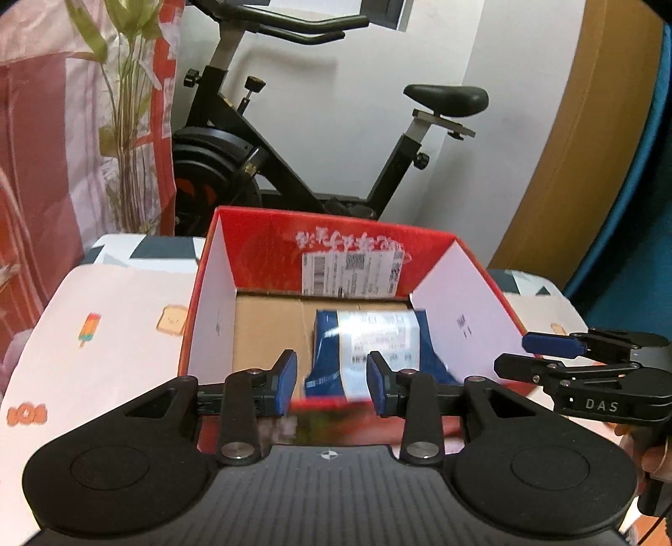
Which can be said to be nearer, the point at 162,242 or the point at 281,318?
the point at 281,318

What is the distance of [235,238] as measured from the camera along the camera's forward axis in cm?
33.5

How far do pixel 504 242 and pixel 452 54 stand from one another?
28.49 inches

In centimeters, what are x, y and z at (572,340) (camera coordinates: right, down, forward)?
(18.7, 4.5, 18.6)

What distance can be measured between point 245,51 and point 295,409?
1083 mm

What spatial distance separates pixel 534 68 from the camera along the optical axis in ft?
1.83

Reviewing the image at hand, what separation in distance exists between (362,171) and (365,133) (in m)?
0.15

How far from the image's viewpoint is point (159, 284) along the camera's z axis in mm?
378

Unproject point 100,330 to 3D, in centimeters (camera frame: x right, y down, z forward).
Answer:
(-27.4, 5.8, 29.6)

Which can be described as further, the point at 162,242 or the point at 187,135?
the point at 187,135

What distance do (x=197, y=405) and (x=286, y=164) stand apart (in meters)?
0.84

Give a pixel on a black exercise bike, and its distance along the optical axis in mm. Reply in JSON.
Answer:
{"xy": [273, 166], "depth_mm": 826}

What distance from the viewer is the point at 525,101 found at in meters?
0.62

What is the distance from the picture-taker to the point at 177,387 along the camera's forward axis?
8.4 cm

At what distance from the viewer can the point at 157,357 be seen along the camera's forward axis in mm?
296

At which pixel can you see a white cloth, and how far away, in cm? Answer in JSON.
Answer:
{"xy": [105, 336], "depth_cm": 29.4}

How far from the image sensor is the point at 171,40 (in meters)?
0.45

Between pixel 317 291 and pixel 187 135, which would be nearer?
pixel 317 291

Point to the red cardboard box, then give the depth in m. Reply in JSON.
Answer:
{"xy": [261, 256], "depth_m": 0.355}

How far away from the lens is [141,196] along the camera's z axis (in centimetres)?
54.5
